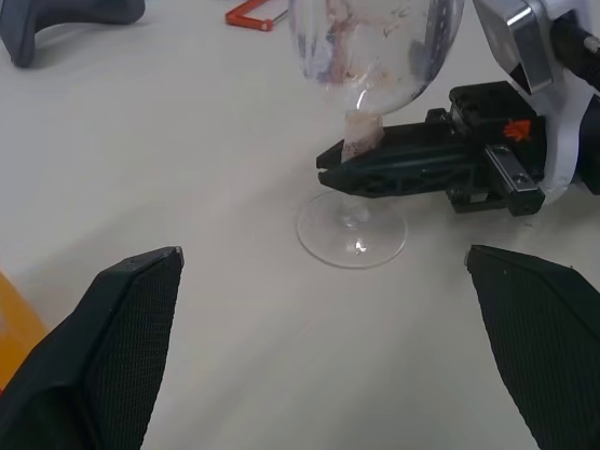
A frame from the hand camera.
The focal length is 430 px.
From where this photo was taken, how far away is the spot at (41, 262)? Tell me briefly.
Somewhere near 24.5 cm.
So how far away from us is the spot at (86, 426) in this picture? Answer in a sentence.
The depth is 5.9 cm.
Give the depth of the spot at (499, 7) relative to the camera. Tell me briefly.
15.9 cm or so.
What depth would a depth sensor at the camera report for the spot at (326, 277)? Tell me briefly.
Around 23.5 cm.
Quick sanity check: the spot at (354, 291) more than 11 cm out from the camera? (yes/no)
Yes.
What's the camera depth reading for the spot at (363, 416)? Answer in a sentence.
It's roughly 18.1 cm from the lens.
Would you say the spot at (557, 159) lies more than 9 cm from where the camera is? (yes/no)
Yes.
